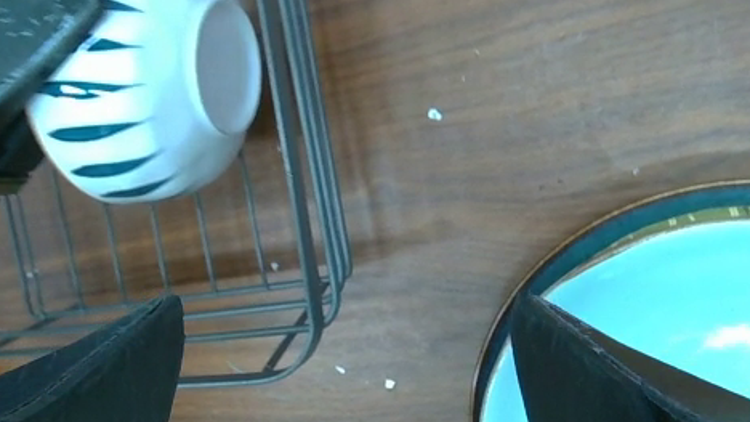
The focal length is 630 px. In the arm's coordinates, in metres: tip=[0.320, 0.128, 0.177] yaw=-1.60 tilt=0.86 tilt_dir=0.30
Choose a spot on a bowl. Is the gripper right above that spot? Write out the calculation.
Bowl: pixel (143, 116)
Spot straight below the gripper: (471, 244)
Offset right in the picture ≈ -0.092 m
Offset up in the picture ≈ 0.052 m
Picture right, in the arm's axes = (cos(yaw), sin(yaw)) = (cos(-1.60), sin(-1.60)) = (-0.029, -1.000)
Picture up, in the arm's axes = (-sin(yaw), cos(yaw)) = (1.000, -0.029)
Move = offset right × picture right + offset up × picture up = -0.092 × (-0.029, -1.000) + 0.052 × (1.000, -0.029) = (0.055, 0.090) m
New position = tip + move = (0.320, 0.128) + (0.055, 0.090) = (0.375, 0.218) m
Distance to move = √(0.055² + 0.090²) = 0.105 m
Lined up (within 0.02 m)? 0.105 ≥ 0.02, so no
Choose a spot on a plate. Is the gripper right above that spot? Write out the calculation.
Plate: pixel (720, 278)
Spot straight below the gripper: (471, 244)
Offset right in the picture ≈ 0.099 m
Offset up in the picture ≈ -0.006 m
Picture right, in the arm's axes = (cos(yaw), sin(yaw)) = (cos(-1.60), sin(-1.60)) = (-0.029, -1.000)
Picture up, in the arm's axes = (-sin(yaw), cos(yaw)) = (1.000, -0.029)
Move = offset right × picture right + offset up × picture up = 0.099 × (-0.029, -1.000) + (-0.006) × (1.000, -0.029) = (-0.009, -0.099) m
New position = tip + move = (0.320, 0.128) + (-0.009, -0.099) = (0.311, 0.029) m
Distance to move = √((-0.009)² + (-0.099)²) = 0.099 m
Lined up (within 0.02 m)? 0.099 ≥ 0.02, so no
